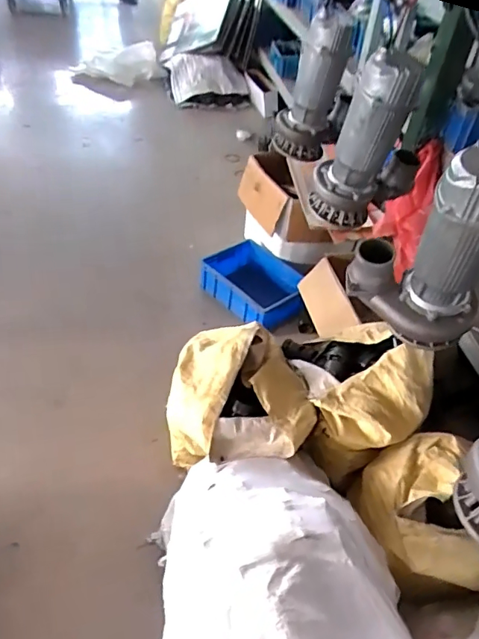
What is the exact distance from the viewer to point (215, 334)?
4.200ft

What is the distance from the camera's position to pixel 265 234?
82.15 inches

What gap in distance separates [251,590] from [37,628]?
72.2 centimetres

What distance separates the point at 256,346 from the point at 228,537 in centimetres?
47.3

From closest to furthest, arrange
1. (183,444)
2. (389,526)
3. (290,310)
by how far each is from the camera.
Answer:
(389,526)
(183,444)
(290,310)

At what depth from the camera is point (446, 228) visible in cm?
76.6

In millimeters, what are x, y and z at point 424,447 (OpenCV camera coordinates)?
(442, 306, 1157)

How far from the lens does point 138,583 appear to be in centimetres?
121.1

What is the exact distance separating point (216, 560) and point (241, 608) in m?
0.107

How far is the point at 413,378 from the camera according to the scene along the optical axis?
3.847 feet

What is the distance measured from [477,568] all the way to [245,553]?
1.610ft

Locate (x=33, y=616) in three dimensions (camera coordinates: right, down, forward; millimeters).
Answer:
(-495, 714, 1165)

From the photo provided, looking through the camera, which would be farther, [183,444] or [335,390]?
[183,444]

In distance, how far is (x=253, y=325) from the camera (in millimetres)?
1196

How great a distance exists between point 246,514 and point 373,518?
1.343 ft

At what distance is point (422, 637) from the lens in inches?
40.45

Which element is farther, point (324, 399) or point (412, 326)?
point (324, 399)

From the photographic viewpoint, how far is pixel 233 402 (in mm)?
1196

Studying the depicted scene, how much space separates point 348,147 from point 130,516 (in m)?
1.134

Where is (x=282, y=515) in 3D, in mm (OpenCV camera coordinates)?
(75, 341, 841)

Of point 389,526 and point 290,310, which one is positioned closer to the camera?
point 389,526

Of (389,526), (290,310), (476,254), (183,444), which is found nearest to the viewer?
(476,254)

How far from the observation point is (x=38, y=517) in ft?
4.400
